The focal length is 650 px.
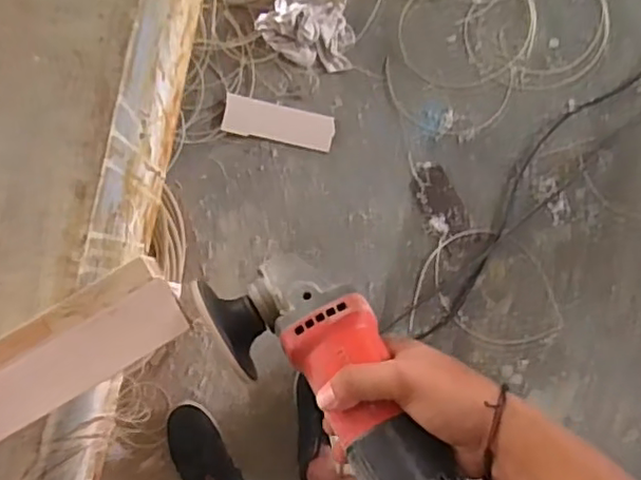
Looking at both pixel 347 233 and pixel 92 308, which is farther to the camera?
pixel 347 233

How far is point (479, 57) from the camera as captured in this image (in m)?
1.35

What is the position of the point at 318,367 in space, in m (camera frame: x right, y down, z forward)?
(-0.002, 0.085, 0.427)

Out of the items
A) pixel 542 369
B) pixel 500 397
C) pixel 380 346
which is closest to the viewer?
pixel 500 397

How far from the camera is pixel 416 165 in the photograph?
1.31 meters

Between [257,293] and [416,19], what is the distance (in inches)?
40.89

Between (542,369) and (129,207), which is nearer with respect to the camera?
(129,207)

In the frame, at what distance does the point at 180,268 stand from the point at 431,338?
509 mm

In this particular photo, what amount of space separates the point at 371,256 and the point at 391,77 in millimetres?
365

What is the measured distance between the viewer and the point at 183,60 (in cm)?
63.8

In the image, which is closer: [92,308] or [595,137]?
[92,308]

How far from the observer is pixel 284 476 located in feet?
4.08

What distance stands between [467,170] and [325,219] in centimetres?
29.6

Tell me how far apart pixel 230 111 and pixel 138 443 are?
2.257 feet

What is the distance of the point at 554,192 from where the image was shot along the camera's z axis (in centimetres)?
132.1

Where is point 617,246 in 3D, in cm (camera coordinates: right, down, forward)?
(57.7, 1.5, 131.8)

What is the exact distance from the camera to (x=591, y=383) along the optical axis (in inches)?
50.26

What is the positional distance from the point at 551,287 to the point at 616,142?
320mm

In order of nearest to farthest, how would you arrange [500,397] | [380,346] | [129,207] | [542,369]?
1. [500,397]
2. [380,346]
3. [129,207]
4. [542,369]

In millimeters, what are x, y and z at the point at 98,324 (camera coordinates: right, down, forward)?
(-153, 58, 434)

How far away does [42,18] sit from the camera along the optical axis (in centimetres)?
48.7

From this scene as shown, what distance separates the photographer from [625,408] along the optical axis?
4.168ft

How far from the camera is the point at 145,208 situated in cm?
60.7
